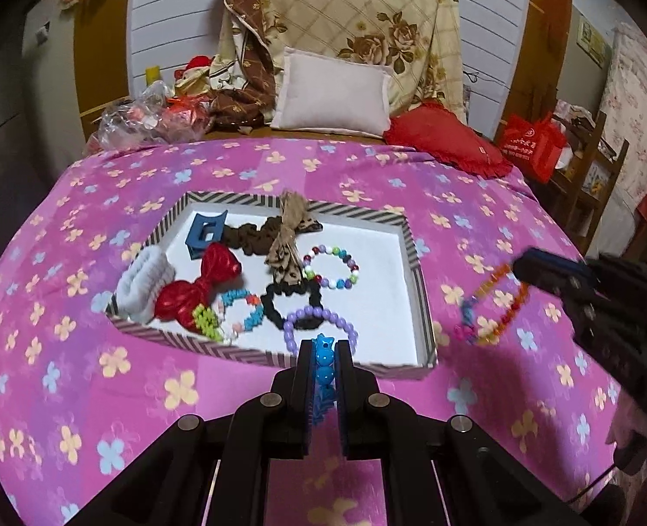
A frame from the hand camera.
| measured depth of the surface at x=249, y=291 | 0.286 metres. |
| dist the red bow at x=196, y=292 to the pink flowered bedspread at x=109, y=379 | 0.141 metres. |
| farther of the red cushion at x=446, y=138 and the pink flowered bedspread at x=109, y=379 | The red cushion. |
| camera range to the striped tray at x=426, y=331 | 0.245 metres. |
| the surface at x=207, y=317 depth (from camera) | 0.234 metres. |
